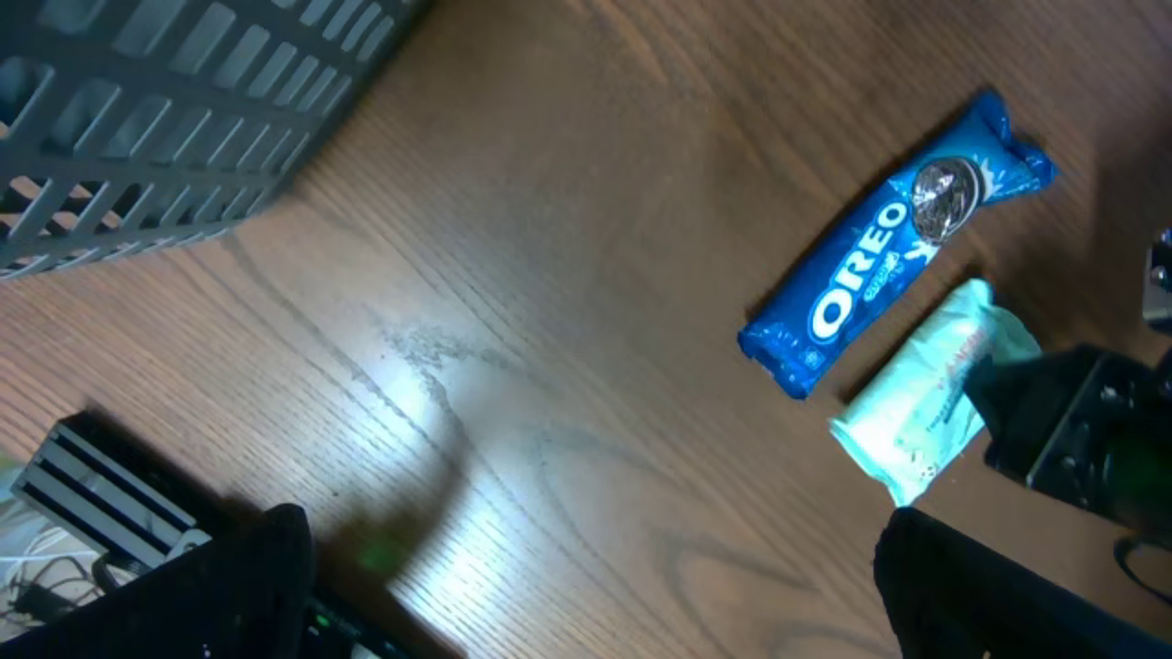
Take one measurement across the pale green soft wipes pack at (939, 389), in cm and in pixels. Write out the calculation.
Real size ≈ 12.3 cm
Edge pixels: (864, 469), (1010, 315)
Size in the image = √((1010 − 864)² + (469 − 315)²) = 212 px
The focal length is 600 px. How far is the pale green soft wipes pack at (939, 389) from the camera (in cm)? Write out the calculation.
Distance from the camera = focal length × real size ÷ size in the image = 600 × 12.3 ÷ 212 = 34.8 cm
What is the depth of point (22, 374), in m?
0.377
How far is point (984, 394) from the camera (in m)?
0.295
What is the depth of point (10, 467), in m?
0.386
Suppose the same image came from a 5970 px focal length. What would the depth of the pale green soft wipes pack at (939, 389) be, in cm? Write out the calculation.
Distance from the camera = focal length × real size ÷ size in the image = 5970 × 12.3 ÷ 212 = 346.4 cm
